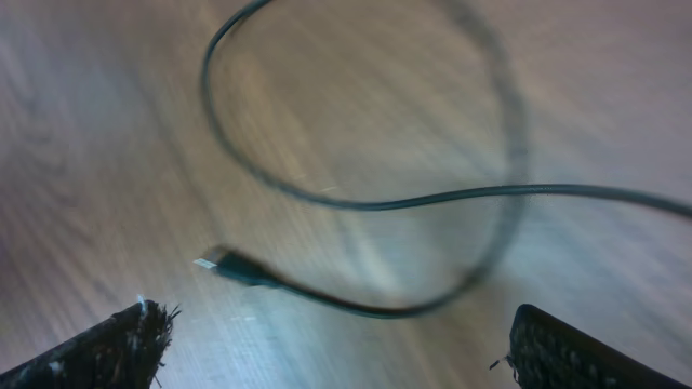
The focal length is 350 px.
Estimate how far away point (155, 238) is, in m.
0.233
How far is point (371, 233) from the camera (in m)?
0.195
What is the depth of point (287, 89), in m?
0.222
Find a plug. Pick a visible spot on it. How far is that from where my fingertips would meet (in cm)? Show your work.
Where the fingertips would meet: at (342, 321), depth ≈ 9.5 cm
Plug: at (229, 263), depth ≈ 21.3 cm
Forward = object depth − fingertip depth = 21.3 − 9.5 = 11.8 cm
Right of the fingertips ≈ -6.9 cm
Down from the fingertips ≈ 0.8 cm
Straight-line distance = √(forward² + right² + down²) = √(11.8² + (-6.9)² + 0.8²) = 13.7 cm
